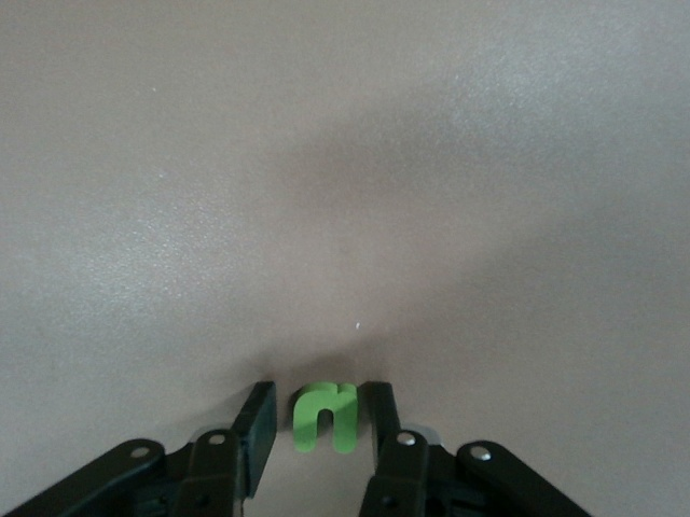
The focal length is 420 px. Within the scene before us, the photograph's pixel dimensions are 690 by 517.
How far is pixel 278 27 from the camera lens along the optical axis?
0.140 meters

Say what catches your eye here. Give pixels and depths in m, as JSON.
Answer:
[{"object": "green letter", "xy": [344, 416], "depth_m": 0.151}]

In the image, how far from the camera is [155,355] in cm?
15.3

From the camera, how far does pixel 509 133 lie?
0.483ft

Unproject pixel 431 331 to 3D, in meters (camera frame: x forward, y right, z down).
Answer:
(0.156, 0.031, 0.025)

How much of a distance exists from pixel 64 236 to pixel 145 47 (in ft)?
0.234

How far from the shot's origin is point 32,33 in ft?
0.453

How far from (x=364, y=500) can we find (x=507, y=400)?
0.094 metres

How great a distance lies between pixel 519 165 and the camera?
0.488 feet

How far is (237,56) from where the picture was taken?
141 millimetres

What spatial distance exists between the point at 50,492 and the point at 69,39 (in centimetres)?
13.7

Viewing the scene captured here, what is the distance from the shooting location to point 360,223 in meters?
0.150

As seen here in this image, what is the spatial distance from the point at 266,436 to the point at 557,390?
11.1cm

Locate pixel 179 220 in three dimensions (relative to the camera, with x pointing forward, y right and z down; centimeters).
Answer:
(14.7, -6.0, -1.5)

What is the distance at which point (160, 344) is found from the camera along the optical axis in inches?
6.02
